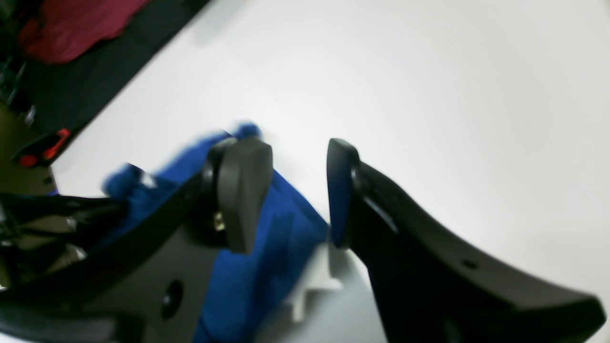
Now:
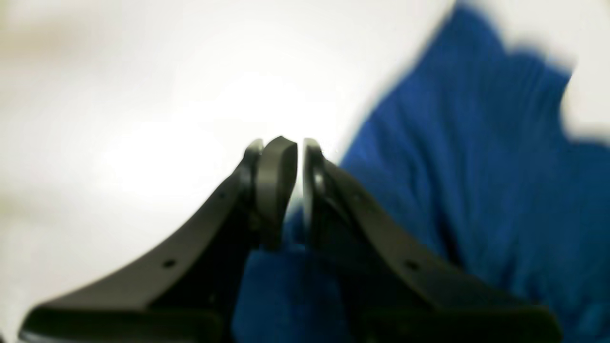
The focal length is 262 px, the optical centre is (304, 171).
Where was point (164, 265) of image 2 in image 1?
on the gripper
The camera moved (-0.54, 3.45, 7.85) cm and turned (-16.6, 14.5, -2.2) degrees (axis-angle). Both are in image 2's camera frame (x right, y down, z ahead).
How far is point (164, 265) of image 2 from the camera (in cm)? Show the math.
Match in image 1: it moves with the camera, so can't triangulate
Depth by eye ≈ 5.6 cm
